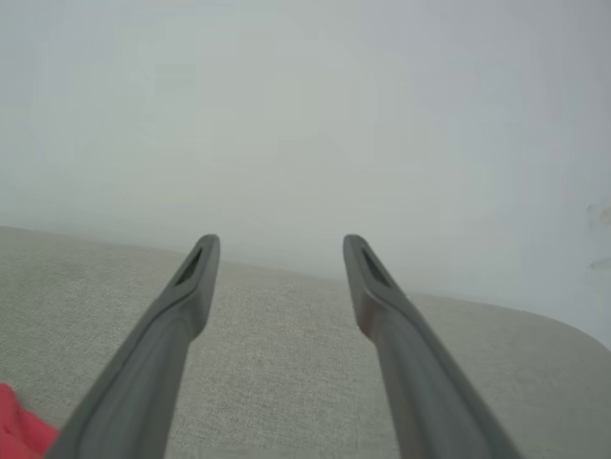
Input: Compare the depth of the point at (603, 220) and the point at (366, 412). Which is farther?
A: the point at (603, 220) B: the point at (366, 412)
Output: A
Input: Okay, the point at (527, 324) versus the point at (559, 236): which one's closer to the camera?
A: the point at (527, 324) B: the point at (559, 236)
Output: A
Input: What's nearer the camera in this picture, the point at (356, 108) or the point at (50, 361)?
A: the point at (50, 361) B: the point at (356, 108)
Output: A
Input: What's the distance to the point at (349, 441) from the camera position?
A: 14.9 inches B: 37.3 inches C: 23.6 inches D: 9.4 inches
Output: D
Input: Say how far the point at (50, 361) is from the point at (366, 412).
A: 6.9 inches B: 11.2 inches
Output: B
